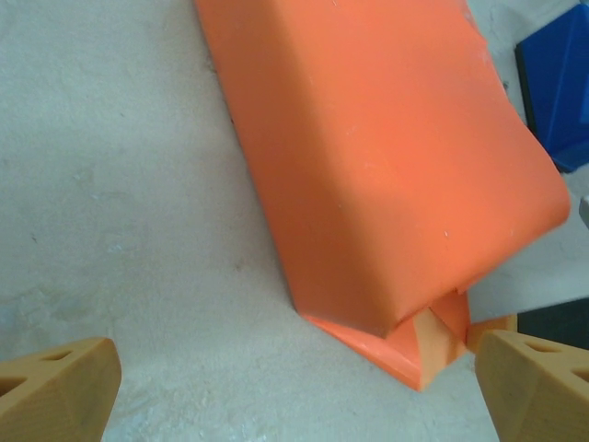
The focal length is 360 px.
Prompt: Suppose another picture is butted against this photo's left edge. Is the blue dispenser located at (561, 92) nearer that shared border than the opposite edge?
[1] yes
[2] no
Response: 2

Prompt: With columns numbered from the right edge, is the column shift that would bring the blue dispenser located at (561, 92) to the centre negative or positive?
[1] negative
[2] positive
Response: 2

